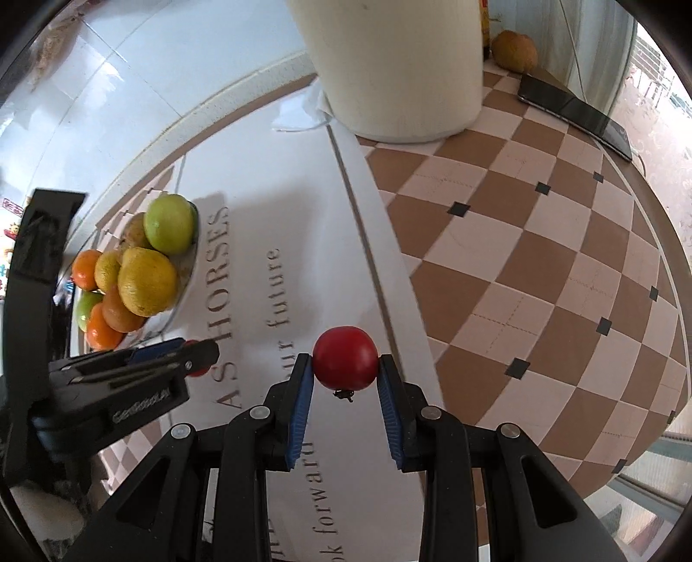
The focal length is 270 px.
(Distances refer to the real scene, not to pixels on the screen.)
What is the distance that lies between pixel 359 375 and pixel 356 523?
0.13m

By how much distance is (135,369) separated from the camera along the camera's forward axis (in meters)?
0.09

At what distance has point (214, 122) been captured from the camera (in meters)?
0.33

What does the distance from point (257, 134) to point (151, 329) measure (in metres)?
0.26

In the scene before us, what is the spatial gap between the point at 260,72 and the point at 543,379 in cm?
47.1

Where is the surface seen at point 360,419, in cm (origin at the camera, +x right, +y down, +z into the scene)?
(1.1, 8.0, 15.7)

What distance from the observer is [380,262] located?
0.18 metres

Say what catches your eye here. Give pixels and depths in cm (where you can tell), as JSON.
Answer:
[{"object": "counter", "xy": [540, 276], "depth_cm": 14.5}, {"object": "cream container", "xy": [398, 65]}, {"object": "dark phone", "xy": [575, 115]}]

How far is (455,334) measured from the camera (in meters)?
0.15

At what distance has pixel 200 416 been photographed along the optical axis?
0.627 ft

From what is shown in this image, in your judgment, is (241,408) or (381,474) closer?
(381,474)

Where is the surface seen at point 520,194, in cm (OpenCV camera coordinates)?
(13.7, -7.7, 16.3)

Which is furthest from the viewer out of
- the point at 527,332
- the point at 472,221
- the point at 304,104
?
the point at 304,104

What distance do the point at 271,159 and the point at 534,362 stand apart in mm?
294

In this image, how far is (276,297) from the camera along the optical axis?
0.652ft

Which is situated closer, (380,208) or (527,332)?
(527,332)

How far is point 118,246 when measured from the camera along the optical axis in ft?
0.68

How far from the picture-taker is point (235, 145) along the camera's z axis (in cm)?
28.3
